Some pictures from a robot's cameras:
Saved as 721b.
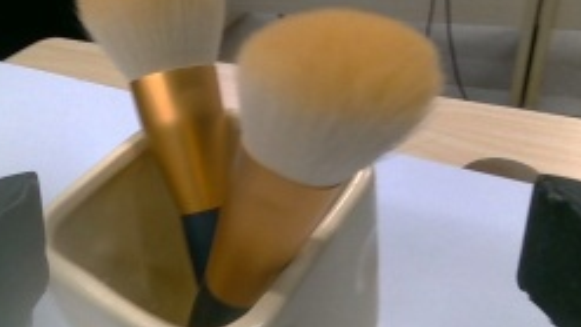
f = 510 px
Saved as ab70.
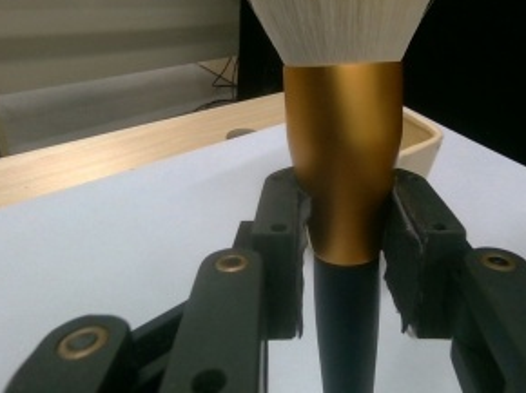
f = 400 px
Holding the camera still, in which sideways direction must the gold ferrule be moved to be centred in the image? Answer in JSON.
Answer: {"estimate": "left"}
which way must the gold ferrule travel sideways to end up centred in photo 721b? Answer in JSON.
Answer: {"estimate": "right"}
